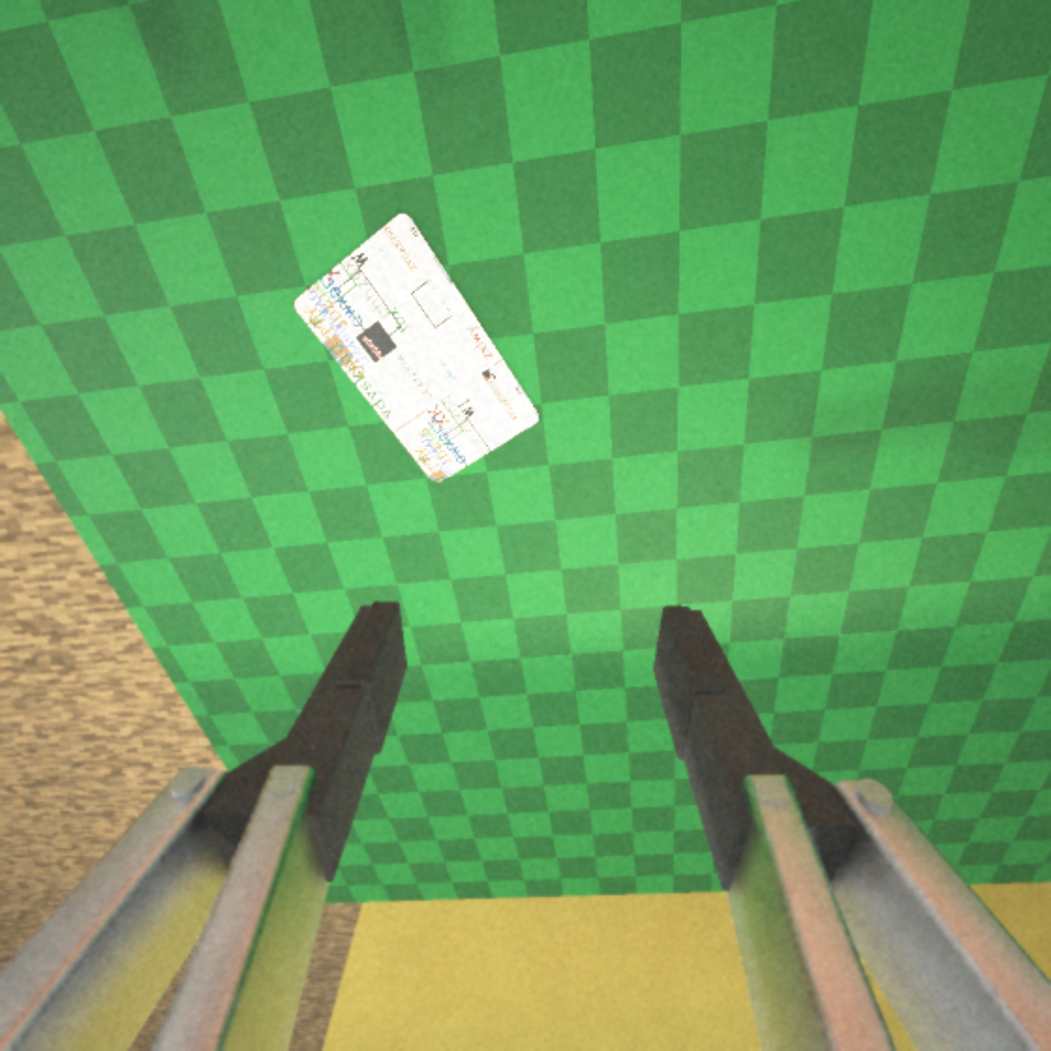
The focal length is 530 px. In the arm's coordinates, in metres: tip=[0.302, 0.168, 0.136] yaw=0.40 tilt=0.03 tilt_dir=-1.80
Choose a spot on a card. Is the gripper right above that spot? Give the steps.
Card: at (417, 351)
Spot straight below the gripper: (537, 463)
Error right in the picture ~ -0.046 m
Error up in the picture ~ 0.045 m
Picture right, in the arm's axes = (cos(yaw), sin(yaw)) = (cos(0.40), sin(0.40)) = (0.921, 0.389)
Picture up, in the arm's axes = (-sin(yaw), cos(yaw)) = (-0.389, 0.921)
Move = error right * picture right + error up * picture up = -0.046 * (0.921, 0.389) + 0.045 * (-0.389, 0.921) = (-0.060, 0.024) m
Goal = tip + move = (0.302, 0.168) + (-0.060, 0.024) = (0.242, 0.192) m
Distance to move = sqrt((-0.060)**2 + 0.024**2) = 0.065 m
Lined up (within 0.02 m)? 0.065 >= 0.02, so no
